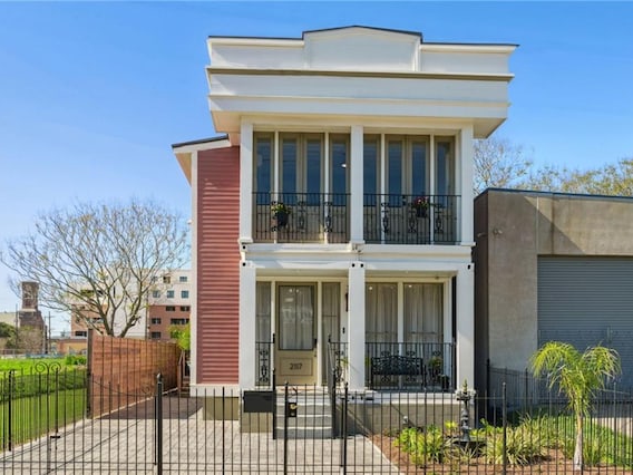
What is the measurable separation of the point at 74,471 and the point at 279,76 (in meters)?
8.21

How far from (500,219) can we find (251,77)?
6421mm

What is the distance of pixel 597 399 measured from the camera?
9774 millimetres

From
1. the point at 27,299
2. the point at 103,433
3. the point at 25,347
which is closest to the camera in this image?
the point at 103,433

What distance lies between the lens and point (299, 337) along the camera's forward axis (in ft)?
47.8

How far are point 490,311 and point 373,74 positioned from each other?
230 inches

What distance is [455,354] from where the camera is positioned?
537 inches

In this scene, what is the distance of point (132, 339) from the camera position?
17.8 meters

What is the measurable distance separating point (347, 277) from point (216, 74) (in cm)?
511

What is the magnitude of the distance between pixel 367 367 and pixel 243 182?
183 inches

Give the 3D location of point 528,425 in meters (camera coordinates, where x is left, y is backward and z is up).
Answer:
(-3.69, -11.19, -3.26)

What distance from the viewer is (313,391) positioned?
13.5 meters

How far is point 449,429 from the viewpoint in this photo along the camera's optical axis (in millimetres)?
11812

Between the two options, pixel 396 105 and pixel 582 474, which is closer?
pixel 582 474

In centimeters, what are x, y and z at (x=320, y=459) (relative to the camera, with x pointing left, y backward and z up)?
(-6, -1045, -360)

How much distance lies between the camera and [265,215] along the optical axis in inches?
546

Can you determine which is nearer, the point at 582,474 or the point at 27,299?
the point at 582,474

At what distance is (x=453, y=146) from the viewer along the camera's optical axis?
14247 mm

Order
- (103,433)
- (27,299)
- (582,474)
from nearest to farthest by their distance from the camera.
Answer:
(582,474)
(103,433)
(27,299)

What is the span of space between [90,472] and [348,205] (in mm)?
7124

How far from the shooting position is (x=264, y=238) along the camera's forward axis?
45.3ft

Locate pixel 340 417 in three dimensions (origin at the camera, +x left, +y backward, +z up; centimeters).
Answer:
(-47, -1263, -352)

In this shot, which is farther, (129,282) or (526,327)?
(129,282)
